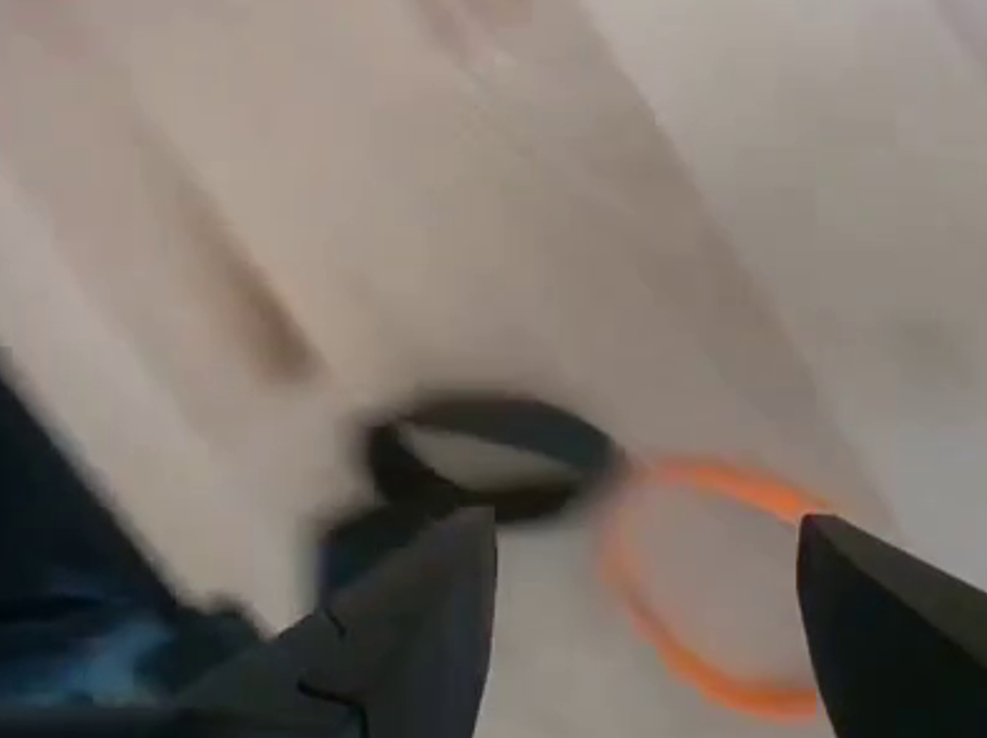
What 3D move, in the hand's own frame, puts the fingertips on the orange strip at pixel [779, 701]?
3.3 centimeters right, 6.9 centimeters down and 4.8 centimeters forward
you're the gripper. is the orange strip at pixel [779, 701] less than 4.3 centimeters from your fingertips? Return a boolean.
False
